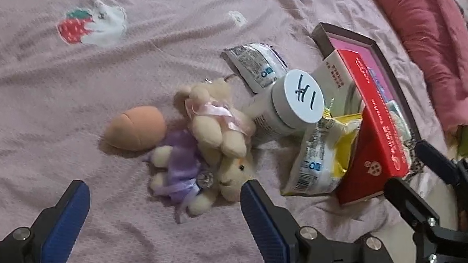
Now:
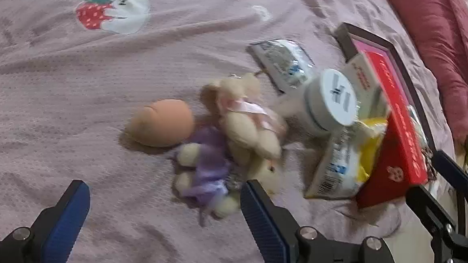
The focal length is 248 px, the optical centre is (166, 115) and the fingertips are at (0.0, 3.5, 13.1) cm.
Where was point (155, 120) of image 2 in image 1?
[129, 126]
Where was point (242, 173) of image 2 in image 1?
[212, 172]
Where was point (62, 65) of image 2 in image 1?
[45, 78]
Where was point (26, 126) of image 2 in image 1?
[14, 135]
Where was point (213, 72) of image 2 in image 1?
[187, 79]
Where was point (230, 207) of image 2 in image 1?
[204, 205]
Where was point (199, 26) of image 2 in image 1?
[173, 35]
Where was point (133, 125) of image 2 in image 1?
[109, 131]
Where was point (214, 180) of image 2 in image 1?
[185, 180]
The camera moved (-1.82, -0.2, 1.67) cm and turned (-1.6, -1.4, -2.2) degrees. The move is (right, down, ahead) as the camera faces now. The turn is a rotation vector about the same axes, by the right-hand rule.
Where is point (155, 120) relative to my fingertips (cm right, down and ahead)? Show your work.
In image 1: (129, 126)
Lens distortion: small
Without the rotation = (129, 126) rotated by (1.6, 1.4, 2.2) degrees = (135, 118)
Disparity in x = 135 - 155 = -20 px
Pixels from centre = 135 - 166 = -31 px
Depth = (focal length * move right - pixels from centre * move ahead) / disparity = (248 * (-1.82) - (-31) * 1.67) / (-20) = (-451.36 - (-51.77)) / (-20) = -399.59 / (-20) = 20.0 cm
Right of the camera = (x - centre x) * depth / focal length = (155 - 166) * 20.0 / 248 = -0.9 cm
Down from the camera = (y - centre y) * depth / focal length = (120 - 115) * 20.0 / 248 = 0.4 cm
Offset = (right, down, depth) - fingertips = (-0.9, 0.4, 20.0) - (0.0, 3.5, 13.1) = (-0.9, -3.1, 6.9) cm
Would the fingertips close on that exact spot? no
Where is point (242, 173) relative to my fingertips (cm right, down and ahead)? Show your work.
In image 1: (212, 172)
Lens distortion: too large to triangulate
Depth ≈ 19.0 cm
Right of the camera ≈ 6.1 cm
Down from the camera ≈ 4.7 cm
Offset = (right, down, depth) - fingertips = (6.1, 4.7, 19.0) - (0.0, 3.5, 13.1) = (6.1, 1.2, 5.9) cm
Would the fingertips close on that exact spot? no
